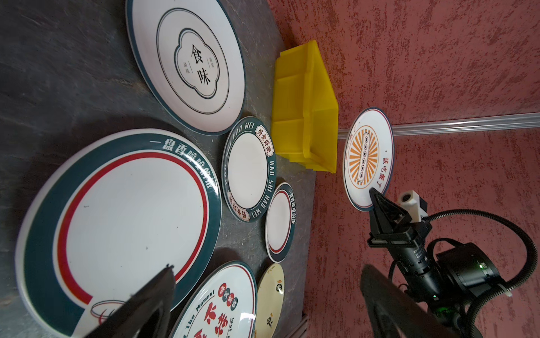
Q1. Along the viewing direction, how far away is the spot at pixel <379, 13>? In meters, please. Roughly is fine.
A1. 0.44 m or so.

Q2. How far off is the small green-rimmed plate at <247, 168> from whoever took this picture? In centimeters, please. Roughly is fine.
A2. I'd say 36 cm.

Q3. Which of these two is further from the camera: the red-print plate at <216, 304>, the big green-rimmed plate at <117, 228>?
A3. The red-print plate, by depth.

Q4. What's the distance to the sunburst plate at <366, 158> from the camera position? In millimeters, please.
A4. It's about 370 mm away.

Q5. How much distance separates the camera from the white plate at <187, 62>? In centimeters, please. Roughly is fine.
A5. It's about 24 cm away.

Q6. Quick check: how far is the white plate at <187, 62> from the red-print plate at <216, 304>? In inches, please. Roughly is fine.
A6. About 13 in, straight-line.

